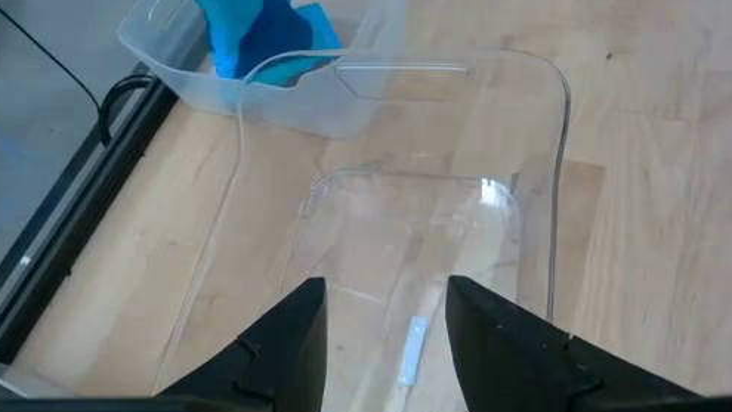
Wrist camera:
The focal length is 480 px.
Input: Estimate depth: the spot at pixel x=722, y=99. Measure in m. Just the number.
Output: 0.318
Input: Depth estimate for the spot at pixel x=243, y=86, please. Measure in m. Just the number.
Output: 0.344
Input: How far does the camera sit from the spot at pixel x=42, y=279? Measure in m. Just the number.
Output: 0.341
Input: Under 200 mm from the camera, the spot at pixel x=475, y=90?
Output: no
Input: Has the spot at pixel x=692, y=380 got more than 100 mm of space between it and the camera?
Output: yes
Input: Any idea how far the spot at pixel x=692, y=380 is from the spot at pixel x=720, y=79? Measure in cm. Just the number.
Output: 19.9
